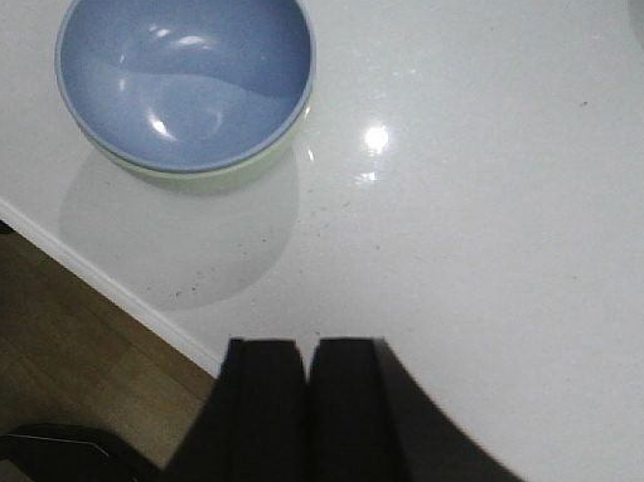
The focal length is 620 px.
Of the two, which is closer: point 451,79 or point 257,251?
point 257,251

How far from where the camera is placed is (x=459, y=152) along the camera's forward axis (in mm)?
385

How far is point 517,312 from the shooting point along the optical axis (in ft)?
1.134

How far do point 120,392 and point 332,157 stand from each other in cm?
82.6

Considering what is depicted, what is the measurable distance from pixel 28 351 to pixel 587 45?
1.012 m

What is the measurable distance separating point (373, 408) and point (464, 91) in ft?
1.123

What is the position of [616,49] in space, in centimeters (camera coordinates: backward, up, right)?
(-42.1, 12.8, 19.6)

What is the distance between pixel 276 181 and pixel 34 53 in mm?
190

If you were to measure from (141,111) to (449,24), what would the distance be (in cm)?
21.6

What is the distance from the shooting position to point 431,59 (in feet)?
1.355

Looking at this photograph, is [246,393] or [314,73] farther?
[314,73]

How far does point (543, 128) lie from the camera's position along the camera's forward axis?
1.291 ft

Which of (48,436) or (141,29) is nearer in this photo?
(141,29)

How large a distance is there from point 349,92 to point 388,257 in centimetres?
11.7

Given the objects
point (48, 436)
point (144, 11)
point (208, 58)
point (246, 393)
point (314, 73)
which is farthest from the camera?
point (48, 436)

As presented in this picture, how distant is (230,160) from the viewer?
1.006ft

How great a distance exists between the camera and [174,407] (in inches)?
41.56

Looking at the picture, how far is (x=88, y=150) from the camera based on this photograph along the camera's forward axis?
0.379 m

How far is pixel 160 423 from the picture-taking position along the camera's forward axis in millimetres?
1044

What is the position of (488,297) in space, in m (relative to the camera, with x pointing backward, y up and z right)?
(-0.348, -0.031, 0.091)

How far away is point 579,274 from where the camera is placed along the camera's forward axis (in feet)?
1.166

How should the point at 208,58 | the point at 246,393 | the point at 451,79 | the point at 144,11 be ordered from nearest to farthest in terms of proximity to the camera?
1. the point at 246,393
2. the point at 144,11
3. the point at 208,58
4. the point at 451,79

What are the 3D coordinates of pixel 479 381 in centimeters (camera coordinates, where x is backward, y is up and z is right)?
(-33.0, -7.3, 8.1)
